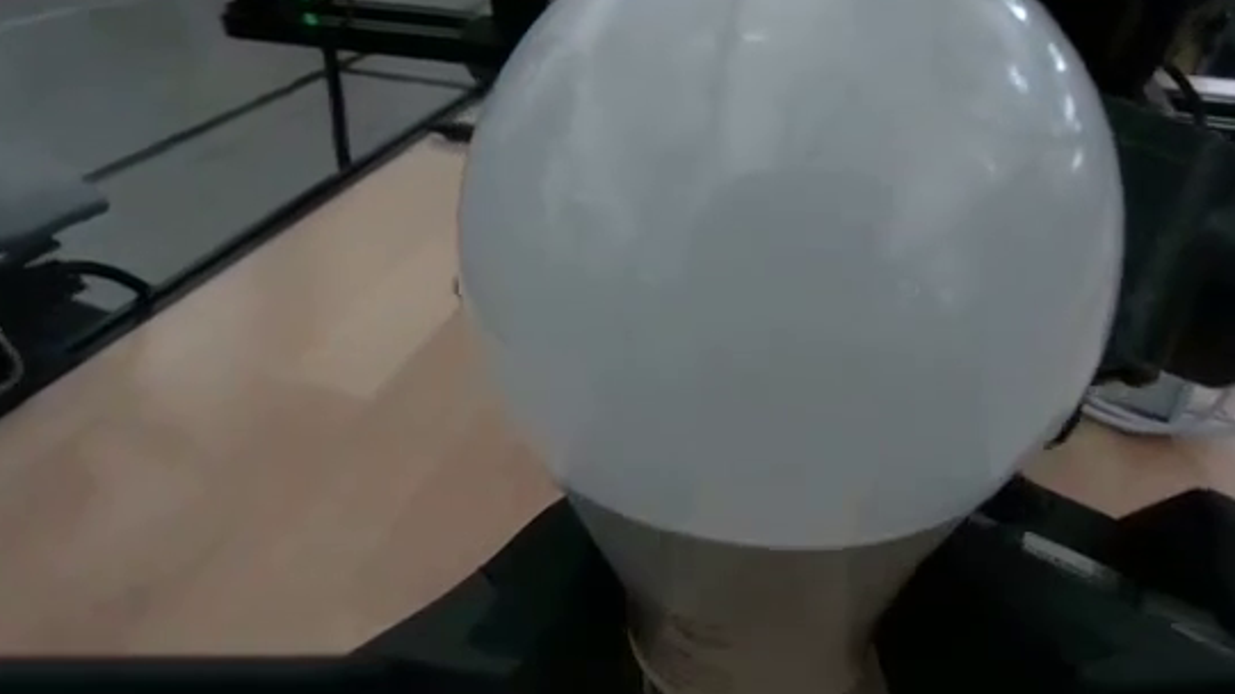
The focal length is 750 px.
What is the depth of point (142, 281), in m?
0.327
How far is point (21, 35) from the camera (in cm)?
303.0
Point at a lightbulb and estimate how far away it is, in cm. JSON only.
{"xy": [793, 183], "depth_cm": 5.0}
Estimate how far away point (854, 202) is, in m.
0.050
